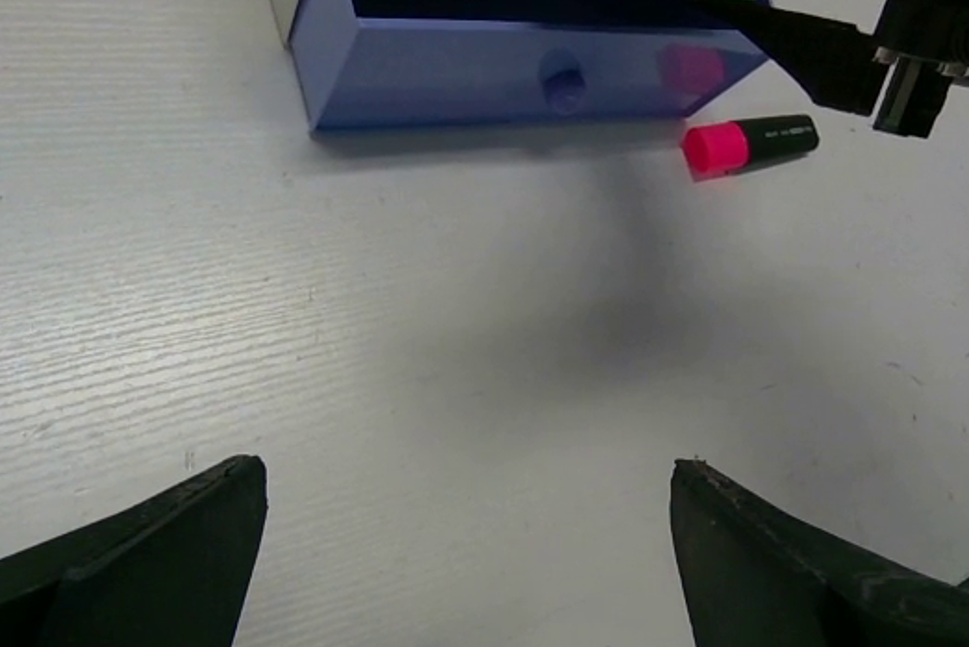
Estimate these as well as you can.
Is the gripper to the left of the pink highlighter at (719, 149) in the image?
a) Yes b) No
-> a
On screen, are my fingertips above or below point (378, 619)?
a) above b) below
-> a
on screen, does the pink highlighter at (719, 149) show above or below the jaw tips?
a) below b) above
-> b
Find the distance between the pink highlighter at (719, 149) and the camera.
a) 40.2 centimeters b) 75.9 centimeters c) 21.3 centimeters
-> a
